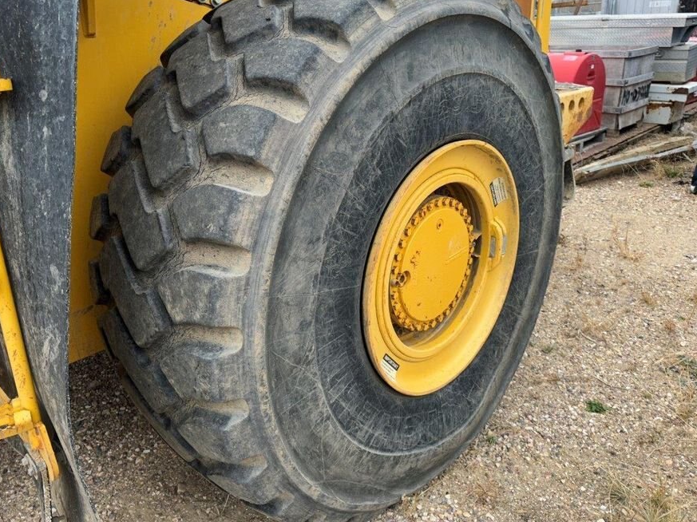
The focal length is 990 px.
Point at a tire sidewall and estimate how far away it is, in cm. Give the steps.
Location: (341, 238)
Opposite edges: (320, 499), (467, 1)
Apparent size = √((467 - 320)² + (499 - 1)²) = 519 px
True size ≈ 138.4 cm
Depth = focal length × true size / apparent size = 990 × 138.4 / 519 = 264.0 cm
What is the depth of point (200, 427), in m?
2.479
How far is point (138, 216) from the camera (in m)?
2.458
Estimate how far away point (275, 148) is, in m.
2.345
